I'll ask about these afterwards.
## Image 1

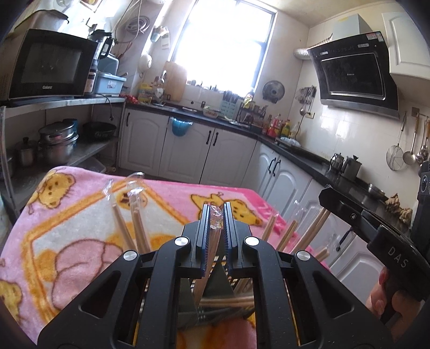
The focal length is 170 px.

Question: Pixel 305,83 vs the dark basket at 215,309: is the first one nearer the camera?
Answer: no

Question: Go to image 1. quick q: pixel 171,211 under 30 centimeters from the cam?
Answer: no

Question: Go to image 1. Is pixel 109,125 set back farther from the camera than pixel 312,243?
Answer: yes

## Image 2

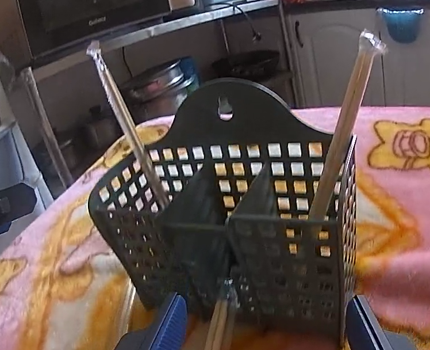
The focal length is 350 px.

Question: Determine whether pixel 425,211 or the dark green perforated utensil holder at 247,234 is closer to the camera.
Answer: the dark green perforated utensil holder at 247,234

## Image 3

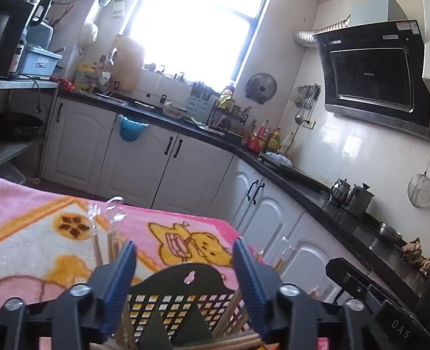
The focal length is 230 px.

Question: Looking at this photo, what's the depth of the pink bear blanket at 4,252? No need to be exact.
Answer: 24 centimeters

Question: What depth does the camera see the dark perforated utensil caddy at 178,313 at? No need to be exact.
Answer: 23 centimeters

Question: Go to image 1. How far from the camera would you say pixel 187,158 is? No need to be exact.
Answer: 150 centimeters

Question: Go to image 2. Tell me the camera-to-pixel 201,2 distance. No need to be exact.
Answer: 119 centimeters

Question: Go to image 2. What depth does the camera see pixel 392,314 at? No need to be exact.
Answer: 22 centimeters

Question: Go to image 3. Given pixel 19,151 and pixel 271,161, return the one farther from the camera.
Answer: pixel 271,161

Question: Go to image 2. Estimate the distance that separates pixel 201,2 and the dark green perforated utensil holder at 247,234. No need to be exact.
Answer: 120 centimeters

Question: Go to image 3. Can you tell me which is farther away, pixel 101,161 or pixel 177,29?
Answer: pixel 177,29

